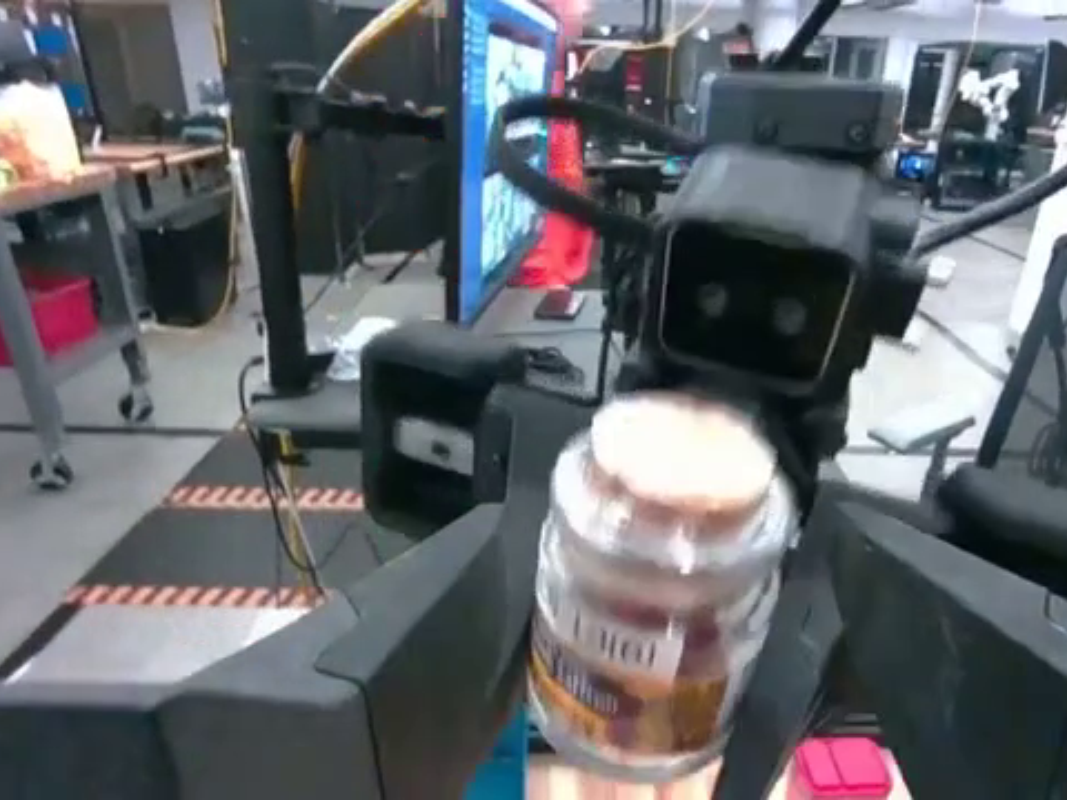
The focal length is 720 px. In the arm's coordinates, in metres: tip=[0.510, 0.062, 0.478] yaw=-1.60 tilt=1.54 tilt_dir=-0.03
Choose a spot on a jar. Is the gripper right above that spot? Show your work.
Jar: pixel (654, 590)
Where the gripper would land: (673, 532)
Gap right in the picture ≈ -0.004 m
Gap up in the picture ≈ -0.015 m
Picture right, in the arm's axes = (cos(yaw), sin(yaw)) = (cos(-1.60), sin(-1.60)) = (-0.029, -1.000)
Picture up, in the arm's axes = (-sin(yaw), cos(yaw)) = (1.000, -0.029)
Move = gap right * picture right + gap up * picture up = -0.004 * (-0.029, -1.000) + (-0.015) * (1.000, -0.029) = (-0.015, 0.004) m
Target = tip + move = (0.510, 0.062) + (-0.015, 0.004) = (0.495, 0.066) m
Length of the move = sqrt((-0.015)^2 + 0.004^2) = 0.016 m
Lined up (within 0.02 m)? 0.016 < 0.02, so yes
